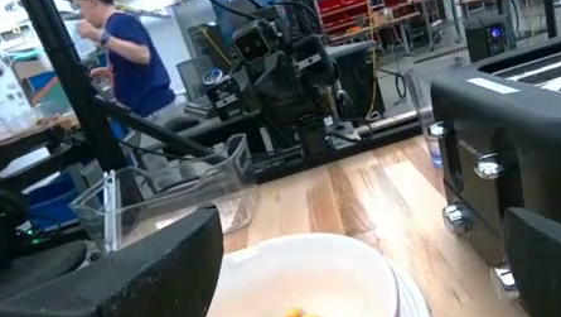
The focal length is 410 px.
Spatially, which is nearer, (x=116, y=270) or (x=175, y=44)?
(x=116, y=270)

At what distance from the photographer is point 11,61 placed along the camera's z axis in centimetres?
341.6

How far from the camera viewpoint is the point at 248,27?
605 mm

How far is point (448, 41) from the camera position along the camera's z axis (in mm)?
4511

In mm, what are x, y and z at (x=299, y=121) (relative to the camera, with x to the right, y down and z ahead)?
(36, -66, 754)

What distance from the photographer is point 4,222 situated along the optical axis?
78.4 cm

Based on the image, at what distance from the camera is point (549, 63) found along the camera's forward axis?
0.370 m

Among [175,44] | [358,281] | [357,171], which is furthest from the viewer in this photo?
[175,44]

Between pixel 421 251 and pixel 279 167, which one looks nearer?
pixel 421 251

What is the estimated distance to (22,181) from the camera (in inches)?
31.73

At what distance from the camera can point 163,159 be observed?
80.4cm

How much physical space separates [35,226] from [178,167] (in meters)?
0.289

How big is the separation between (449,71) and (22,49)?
3838mm

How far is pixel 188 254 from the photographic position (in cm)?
8.7

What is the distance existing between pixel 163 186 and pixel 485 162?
0.649 metres

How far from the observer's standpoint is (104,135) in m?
0.752

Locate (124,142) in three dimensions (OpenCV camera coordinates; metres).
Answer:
(-0.278, -0.030, 0.783)

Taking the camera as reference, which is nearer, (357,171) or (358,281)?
(358,281)

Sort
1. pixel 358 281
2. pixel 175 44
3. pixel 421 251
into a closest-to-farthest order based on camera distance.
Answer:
pixel 358 281 < pixel 421 251 < pixel 175 44

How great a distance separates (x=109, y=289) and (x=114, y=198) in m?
0.715

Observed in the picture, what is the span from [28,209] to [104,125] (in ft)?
0.732

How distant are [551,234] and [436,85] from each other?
0.977ft

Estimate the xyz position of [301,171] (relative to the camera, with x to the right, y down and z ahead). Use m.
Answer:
(0.042, 0.023, 0.779)
